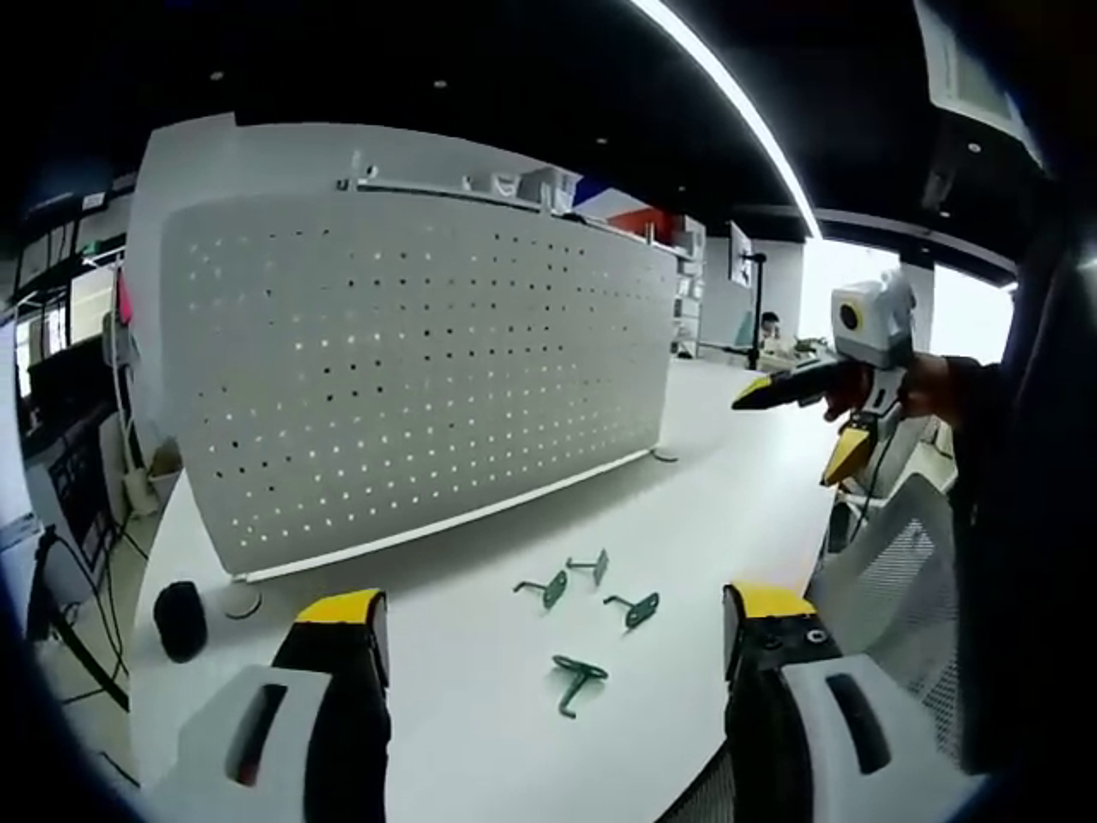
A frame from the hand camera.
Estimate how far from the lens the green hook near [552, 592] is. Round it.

31cm

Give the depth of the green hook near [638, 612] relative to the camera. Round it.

29cm

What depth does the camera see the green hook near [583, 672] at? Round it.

23cm

